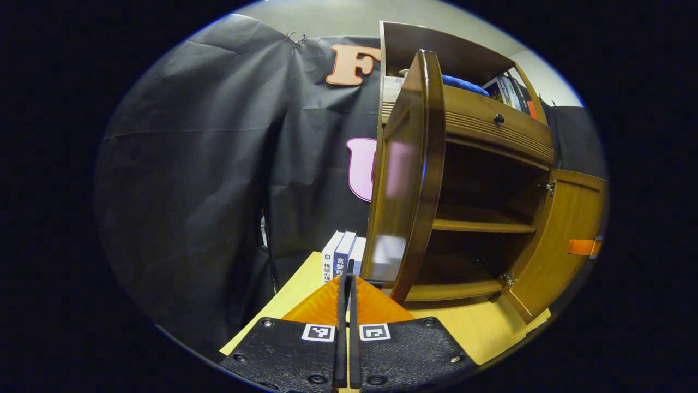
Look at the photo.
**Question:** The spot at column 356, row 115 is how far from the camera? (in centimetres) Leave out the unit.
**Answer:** 39.6

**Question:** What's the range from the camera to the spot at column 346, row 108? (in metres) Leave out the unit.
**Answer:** 0.389

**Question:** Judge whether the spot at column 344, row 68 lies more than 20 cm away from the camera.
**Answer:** Yes.

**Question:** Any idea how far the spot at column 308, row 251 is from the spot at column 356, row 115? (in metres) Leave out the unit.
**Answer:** 0.424

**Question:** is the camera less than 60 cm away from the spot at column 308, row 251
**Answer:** Yes.

